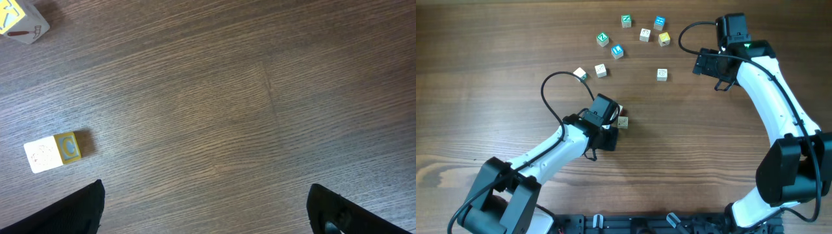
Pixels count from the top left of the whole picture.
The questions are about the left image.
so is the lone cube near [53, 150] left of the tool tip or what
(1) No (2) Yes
2
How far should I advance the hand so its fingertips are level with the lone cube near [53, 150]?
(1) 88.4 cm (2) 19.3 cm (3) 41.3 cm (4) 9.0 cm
4
